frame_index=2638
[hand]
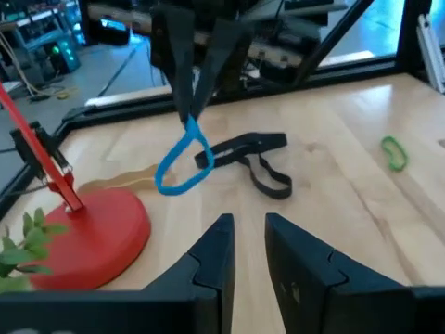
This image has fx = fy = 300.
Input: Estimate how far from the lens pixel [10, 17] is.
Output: 4.161 m
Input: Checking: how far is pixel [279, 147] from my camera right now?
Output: 0.447 m
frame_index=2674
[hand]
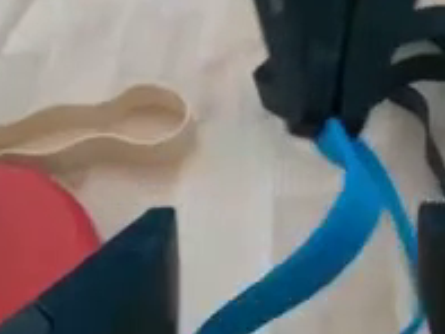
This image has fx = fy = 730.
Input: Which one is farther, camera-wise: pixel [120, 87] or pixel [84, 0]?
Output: Pixel [84, 0]
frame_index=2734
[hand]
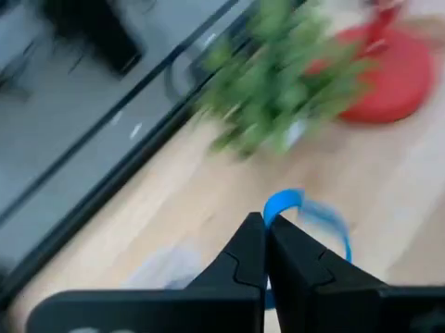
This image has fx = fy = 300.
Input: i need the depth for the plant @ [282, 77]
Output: 0.247 m
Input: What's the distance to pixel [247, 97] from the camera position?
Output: 0.248 m
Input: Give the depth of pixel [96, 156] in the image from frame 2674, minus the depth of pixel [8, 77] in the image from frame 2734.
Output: -1.763 m
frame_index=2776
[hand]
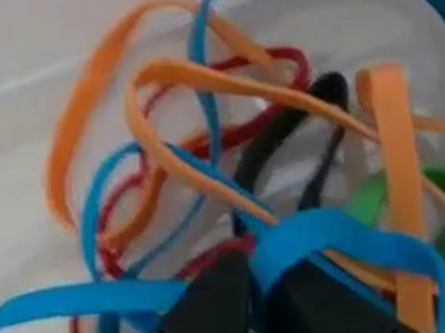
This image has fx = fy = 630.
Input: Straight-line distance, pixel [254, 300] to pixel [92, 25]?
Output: 0.102 m
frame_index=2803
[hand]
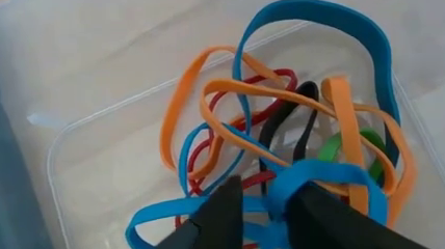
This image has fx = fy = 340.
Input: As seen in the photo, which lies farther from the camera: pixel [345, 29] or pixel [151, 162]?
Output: Pixel [151, 162]
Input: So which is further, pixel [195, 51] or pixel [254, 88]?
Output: Pixel [195, 51]
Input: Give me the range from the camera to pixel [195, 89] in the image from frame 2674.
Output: 0.389 m
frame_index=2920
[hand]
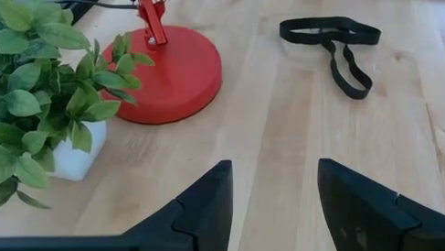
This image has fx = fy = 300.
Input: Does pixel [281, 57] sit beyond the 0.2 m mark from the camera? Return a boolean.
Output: True
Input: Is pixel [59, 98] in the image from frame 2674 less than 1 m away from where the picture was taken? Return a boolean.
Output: True
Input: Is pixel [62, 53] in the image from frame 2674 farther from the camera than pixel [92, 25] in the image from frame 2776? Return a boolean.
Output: True
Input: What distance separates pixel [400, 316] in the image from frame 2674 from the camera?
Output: 0.276 m
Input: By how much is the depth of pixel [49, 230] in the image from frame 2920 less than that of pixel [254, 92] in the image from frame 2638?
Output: 0.357 m
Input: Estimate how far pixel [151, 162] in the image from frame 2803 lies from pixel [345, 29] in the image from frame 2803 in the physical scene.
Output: 0.112 m
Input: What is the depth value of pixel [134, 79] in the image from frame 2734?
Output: 1.780 m
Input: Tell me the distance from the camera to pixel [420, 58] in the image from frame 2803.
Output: 0.155 m
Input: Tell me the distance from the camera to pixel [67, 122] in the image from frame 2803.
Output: 0.183 m
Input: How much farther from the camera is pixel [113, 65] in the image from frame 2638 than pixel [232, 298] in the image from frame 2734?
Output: 4.396 m
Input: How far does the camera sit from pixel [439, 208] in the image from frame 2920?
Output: 0.265 m
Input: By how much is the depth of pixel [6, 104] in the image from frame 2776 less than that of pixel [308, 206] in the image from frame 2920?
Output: 0.099 m
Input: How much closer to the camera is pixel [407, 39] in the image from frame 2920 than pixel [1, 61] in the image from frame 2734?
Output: 1.744 m
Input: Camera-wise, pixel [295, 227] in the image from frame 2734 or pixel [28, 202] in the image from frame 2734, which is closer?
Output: Pixel [295, 227] in the image from frame 2734
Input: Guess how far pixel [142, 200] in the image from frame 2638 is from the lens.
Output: 0.413 m
